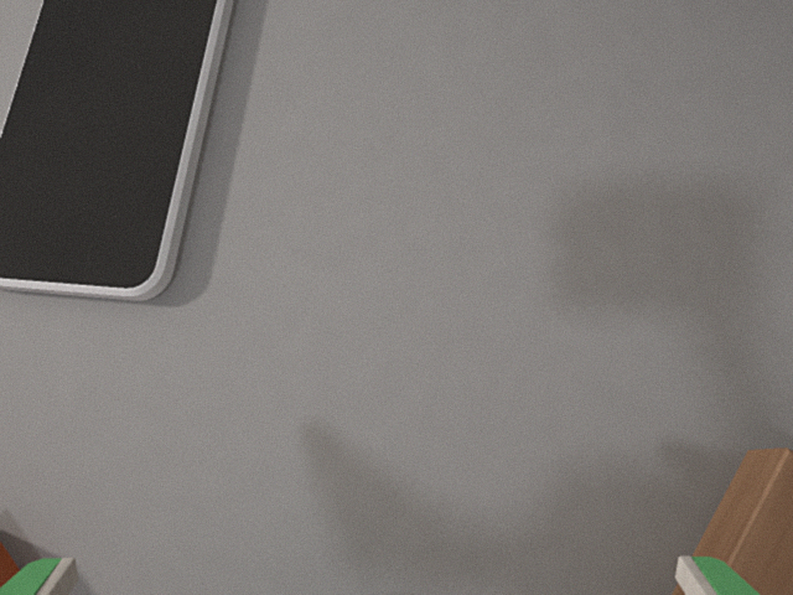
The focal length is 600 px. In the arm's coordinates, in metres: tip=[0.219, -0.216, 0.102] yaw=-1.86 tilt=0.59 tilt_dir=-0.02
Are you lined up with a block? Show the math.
Block: at (756, 523)
Going straight down, the gripper lands at: (427, 524)
Offset right in the picture ~ 0.071 m
Offset up in the picture ~ 0.003 m
Picture right, in the arm's axes = (cos(yaw), sin(yaw)) = (cos(-1.86), sin(-1.86)) = (-0.285, -0.958)
Picture up, in the arm's axes = (-sin(yaw), cos(yaw)) = (0.958, -0.285)
Move = offset right * picture right + offset up * picture up = 0.071 * (-0.285, -0.958) + 0.003 * (0.958, -0.285) = (-0.017, -0.069) m
Goal = tip + move = (0.219, -0.216) + (-0.017, -0.069) = (0.202, -0.285) m
Length of the move = sqrt((-0.017)**2 + (-0.069)**2) = 0.071 m
Lined up (within 0.02 m)? 0.071 >= 0.02, so no
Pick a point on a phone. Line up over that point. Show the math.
Phone: at (105, 144)
Going straight down, the gripper lands at: (427, 524)
Offset right in the picture ~ -0.101 m
Offset up in the picture ~ 0.115 m
Picture right, in the arm's axes = (cos(yaw), sin(yaw)) = (cos(-1.86), sin(-1.86)) = (-0.285, -0.958)
Picture up, in the arm's axes = (-sin(yaw), cos(yaw)) = (0.958, -0.285)
Move = offset right * picture right + offset up * picture up = -0.101 * (-0.285, -0.958) + 0.115 * (0.958, -0.285) = (0.139, 0.064) m
Goal = tip + move = (0.219, -0.216) + (0.139, 0.064) = (0.358, -0.152) m
Length of the move = sqrt(0.139**2 + 0.064**2) = 0.153 m
Lined up before moving (within 0.02 m)? 0.153 >= 0.02, so no
